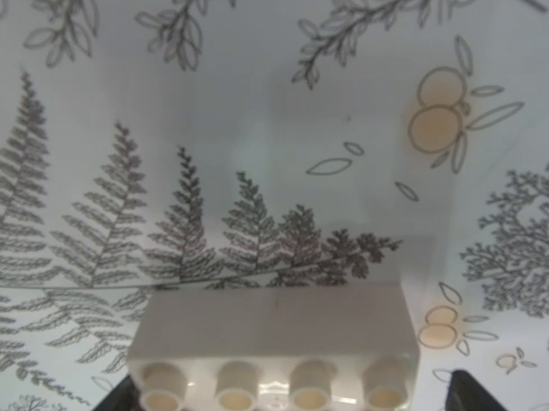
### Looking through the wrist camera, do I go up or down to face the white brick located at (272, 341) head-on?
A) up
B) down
A

